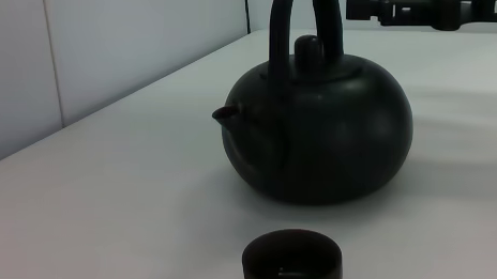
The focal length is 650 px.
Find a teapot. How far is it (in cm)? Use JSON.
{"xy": [316, 122], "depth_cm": 41.3}
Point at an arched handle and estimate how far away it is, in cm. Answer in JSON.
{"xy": [326, 2], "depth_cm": 48.2}
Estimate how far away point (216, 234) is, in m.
0.42
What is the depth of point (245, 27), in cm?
100.2
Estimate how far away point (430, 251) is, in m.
0.38
